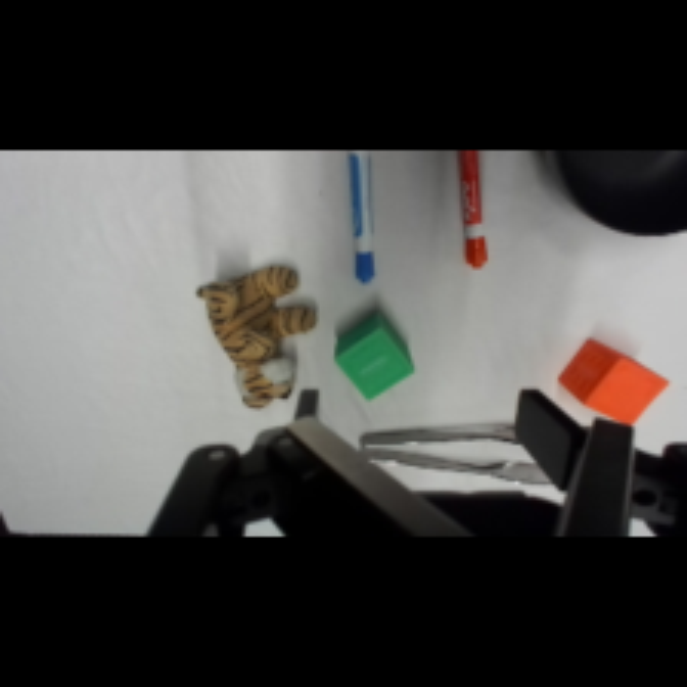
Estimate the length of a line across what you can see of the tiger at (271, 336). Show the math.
True span ~ 11.5 cm
Edge pixels: (243, 274), (293, 386)
Span in pixels = sqrt((293 - 243)**2 + (386 - 274)**2) = 123 px
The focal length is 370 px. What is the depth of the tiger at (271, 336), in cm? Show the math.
Distance = focal length * true span / span in pixels = 370 * 11.5 / 123 = 34.6 cm
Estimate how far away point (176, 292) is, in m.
0.376
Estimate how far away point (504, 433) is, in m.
0.419
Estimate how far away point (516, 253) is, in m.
0.350
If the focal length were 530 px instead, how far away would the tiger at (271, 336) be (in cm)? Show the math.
Distance = focal length * true span / span in pixels = 530 * 11.5 / 123 = 49.6 cm
